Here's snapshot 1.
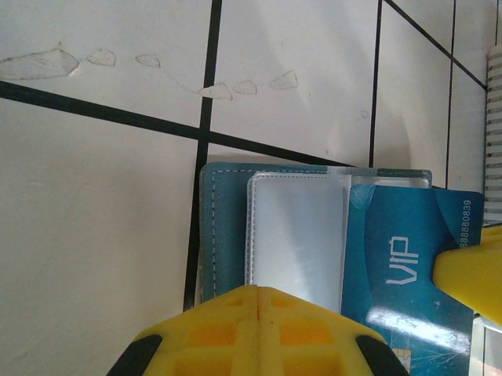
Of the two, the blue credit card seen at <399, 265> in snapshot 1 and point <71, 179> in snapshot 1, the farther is the blue credit card seen at <399, 265> in snapshot 1.
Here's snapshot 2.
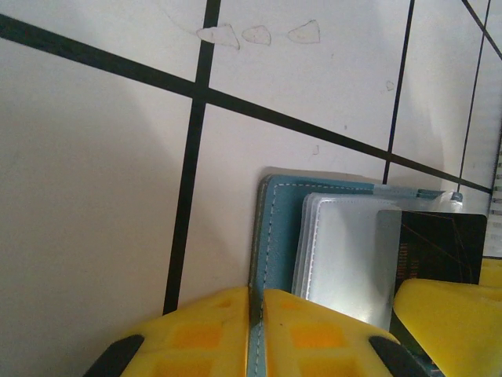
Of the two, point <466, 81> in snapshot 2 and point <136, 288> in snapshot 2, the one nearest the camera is point <136, 288> in snapshot 2.
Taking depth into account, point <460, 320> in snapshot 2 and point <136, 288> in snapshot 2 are 103 mm apart.
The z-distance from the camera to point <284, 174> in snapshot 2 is 100 mm.
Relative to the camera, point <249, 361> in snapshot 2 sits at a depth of 95 mm.
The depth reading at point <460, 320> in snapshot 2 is 102 mm.
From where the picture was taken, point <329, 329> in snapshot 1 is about 67 mm away.
